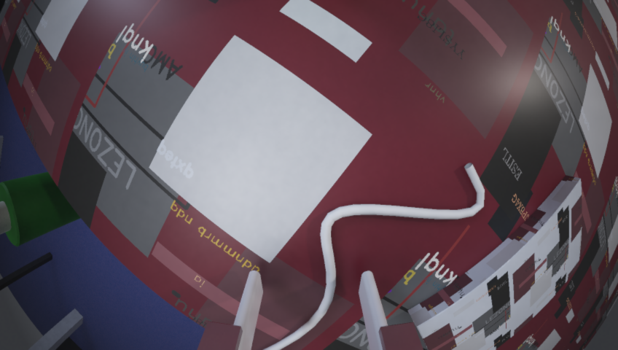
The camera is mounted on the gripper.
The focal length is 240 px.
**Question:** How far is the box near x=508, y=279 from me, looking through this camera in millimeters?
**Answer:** Estimated at 133 mm.

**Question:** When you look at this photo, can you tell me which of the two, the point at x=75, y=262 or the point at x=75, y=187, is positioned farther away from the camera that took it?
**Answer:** The point at x=75, y=262.

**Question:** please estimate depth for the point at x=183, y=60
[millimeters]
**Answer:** It's roughly 129 mm from the lens.

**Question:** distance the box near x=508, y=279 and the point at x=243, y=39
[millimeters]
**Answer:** Around 262 mm, point to point.

